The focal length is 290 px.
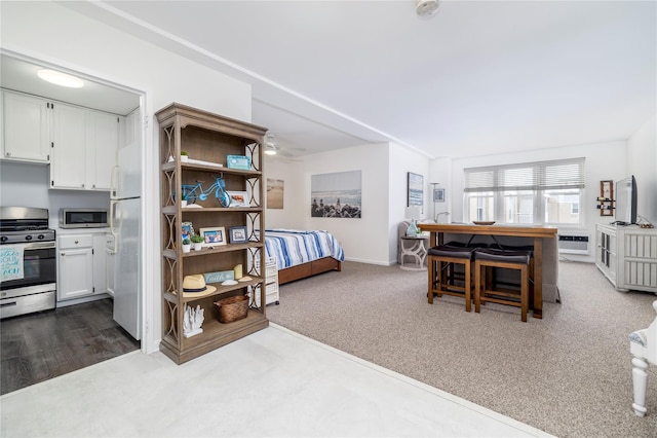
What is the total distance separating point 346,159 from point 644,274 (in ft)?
16.2

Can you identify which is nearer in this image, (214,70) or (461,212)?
(214,70)

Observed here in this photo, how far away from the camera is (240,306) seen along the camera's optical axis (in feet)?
8.61

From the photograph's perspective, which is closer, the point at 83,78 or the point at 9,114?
the point at 83,78

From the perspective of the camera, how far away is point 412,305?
3.35 m

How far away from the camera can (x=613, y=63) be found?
2.74 meters

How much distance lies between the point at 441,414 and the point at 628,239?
162 inches

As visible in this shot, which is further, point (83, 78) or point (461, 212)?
point (461, 212)

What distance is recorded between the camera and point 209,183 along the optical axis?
2611 mm

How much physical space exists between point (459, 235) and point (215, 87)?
3.49 meters

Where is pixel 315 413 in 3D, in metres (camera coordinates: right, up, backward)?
(-0.07, -1.07, -1.59)

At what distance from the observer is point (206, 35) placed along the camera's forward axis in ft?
7.55

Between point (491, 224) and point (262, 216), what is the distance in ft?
8.76

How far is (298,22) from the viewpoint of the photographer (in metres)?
2.17

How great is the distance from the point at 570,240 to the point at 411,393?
20.6ft

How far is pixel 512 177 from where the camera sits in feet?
22.1

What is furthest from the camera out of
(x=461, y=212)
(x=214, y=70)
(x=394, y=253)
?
(x=461, y=212)

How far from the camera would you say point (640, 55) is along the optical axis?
8.52 ft

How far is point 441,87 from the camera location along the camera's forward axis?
3.30 meters

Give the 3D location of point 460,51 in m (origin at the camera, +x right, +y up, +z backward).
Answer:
(1.17, 1.48, -2.56)

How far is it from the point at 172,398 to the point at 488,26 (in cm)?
337

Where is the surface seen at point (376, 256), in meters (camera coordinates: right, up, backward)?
(0.97, -0.76, -5.88)

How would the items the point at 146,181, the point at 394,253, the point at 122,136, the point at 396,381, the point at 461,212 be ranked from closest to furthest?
1. the point at 396,381
2. the point at 146,181
3. the point at 122,136
4. the point at 394,253
5. the point at 461,212
